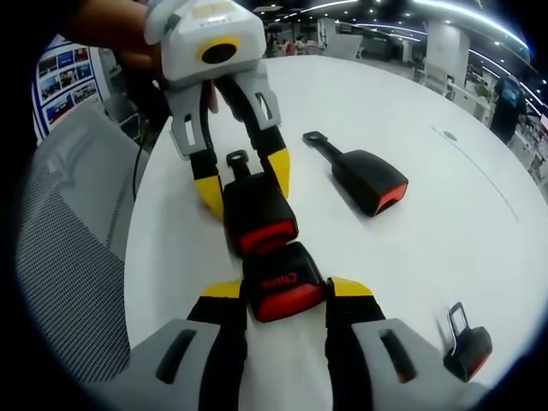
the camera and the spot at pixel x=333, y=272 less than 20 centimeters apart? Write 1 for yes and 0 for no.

1

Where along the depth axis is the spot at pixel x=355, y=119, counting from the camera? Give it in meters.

0.294 meters or so.

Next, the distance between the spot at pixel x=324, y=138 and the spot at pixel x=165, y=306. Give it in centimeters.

Around 26.7 centimeters.

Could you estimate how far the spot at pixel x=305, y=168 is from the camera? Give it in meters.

Around 0.209 meters.

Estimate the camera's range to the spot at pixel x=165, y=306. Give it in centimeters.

11.3 centimeters, roughly.

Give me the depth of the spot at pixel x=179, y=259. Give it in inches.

Close to 5.7 inches.

